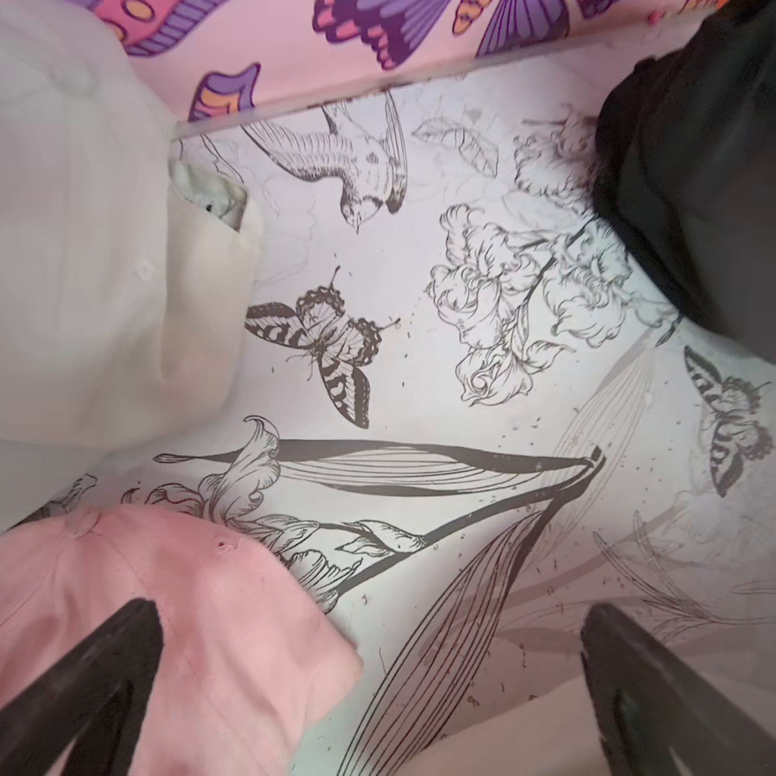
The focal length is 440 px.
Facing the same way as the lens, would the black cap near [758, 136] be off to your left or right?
Right.
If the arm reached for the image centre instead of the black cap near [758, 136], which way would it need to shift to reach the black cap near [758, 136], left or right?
Right.
